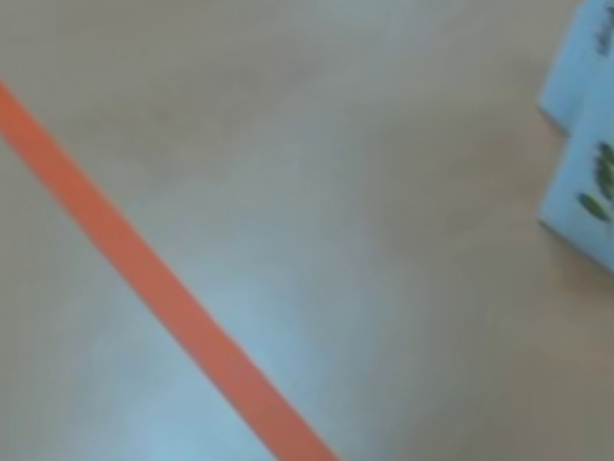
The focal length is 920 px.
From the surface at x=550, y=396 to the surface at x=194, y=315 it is 5.9 in.
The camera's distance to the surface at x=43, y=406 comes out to 13.4 in.
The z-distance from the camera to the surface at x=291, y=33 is 21.2 in.
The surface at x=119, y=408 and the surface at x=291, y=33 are 10.6 in apart.
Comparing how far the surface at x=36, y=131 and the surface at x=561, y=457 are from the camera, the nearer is the surface at x=561, y=457.
